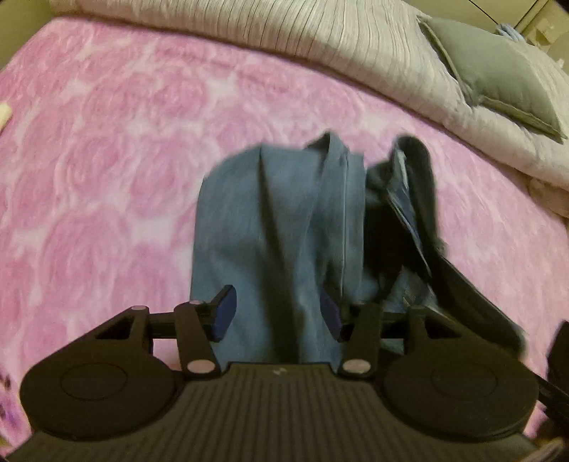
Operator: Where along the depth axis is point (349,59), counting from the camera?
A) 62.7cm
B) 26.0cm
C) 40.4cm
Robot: C)
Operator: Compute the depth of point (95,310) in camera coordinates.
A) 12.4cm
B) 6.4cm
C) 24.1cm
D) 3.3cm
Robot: C)
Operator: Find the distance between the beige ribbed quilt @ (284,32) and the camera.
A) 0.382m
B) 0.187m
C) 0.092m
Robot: A)
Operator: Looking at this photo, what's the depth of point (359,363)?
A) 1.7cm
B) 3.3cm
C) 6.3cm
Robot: C)
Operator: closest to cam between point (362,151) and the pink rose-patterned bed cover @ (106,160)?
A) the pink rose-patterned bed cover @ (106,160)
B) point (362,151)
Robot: A)
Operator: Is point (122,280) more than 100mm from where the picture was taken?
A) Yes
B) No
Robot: A)
